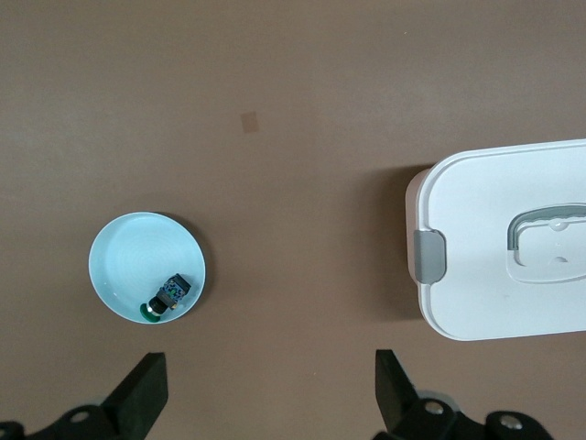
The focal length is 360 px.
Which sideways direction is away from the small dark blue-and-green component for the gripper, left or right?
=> Right
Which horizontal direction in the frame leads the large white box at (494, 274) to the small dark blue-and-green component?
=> Left
